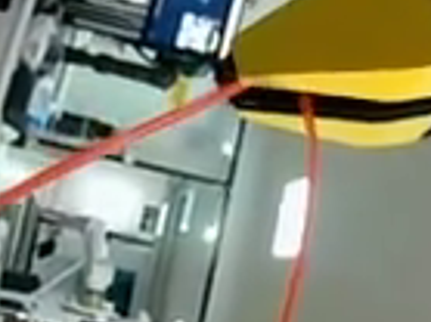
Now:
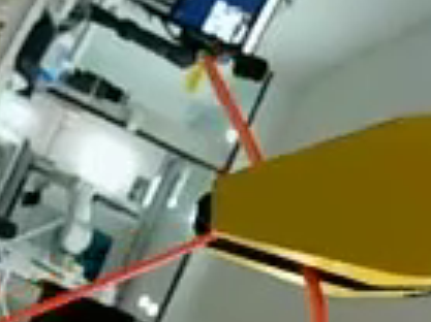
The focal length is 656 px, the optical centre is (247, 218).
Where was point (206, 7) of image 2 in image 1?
[175, 23]
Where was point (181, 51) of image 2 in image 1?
[160, 72]
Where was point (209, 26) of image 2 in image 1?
[181, 41]
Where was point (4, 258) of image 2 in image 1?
[34, 310]
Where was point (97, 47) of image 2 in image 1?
[78, 87]
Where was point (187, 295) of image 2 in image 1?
[220, 313]
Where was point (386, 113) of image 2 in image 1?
hidden
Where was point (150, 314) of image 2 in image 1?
out of view
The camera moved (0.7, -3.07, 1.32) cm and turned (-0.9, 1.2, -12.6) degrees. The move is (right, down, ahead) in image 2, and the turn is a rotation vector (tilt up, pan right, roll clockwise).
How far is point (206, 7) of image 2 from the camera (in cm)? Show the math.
In image 1: (175, 23)
Lens distortion: too large to triangulate
Estimated depth ≈ 237.7 cm
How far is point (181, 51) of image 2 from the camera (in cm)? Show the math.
In image 1: (160, 72)
Lens distortion: too large to triangulate
Estimated depth ≈ 332.7 cm
